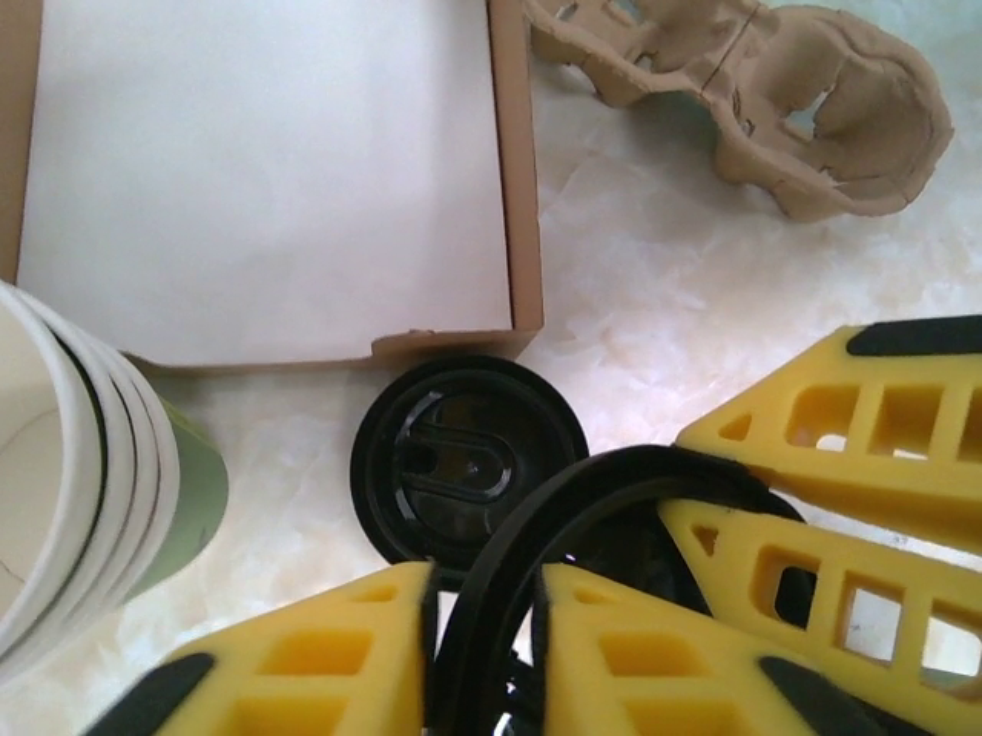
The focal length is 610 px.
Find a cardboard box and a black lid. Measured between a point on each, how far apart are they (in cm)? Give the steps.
Cardboard box: pixel (25, 68), depth ≈ 25.2 cm
Black lid: pixel (468, 433), depth ≈ 23.5 cm
Difference in the image plane ≈ 24.1 cm
Depth difference = 25.2 - 23.5 = 1.7 cm
Distance = √(difference in the image plane² + depth difference²) = √(24.1² + 1.7²) = 24.2 cm
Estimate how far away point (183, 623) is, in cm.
23.5
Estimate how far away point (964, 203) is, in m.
0.331
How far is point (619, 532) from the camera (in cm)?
11.6
